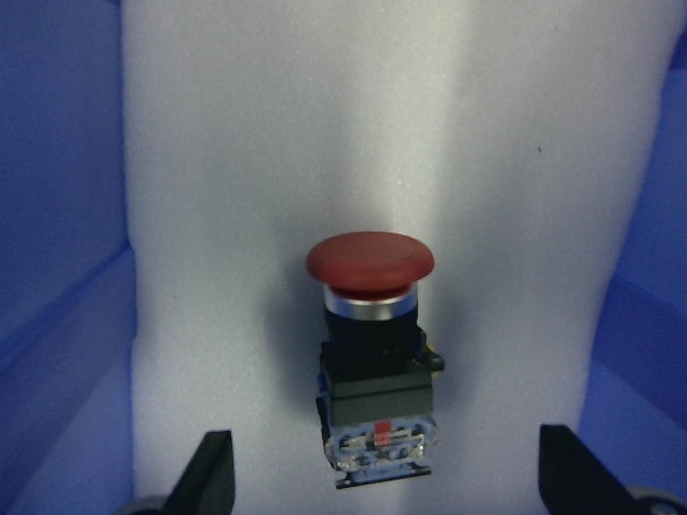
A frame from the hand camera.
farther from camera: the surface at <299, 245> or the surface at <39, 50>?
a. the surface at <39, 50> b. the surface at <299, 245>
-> b. the surface at <299, 245>
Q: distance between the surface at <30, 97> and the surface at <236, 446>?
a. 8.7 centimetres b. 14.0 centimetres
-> b. 14.0 centimetres
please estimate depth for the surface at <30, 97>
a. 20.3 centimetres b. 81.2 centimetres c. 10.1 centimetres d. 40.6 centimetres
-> c. 10.1 centimetres
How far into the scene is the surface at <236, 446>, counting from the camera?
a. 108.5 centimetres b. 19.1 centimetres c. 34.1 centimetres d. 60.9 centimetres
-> b. 19.1 centimetres
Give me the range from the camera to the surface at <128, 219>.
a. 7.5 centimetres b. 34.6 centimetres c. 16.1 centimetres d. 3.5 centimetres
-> c. 16.1 centimetres
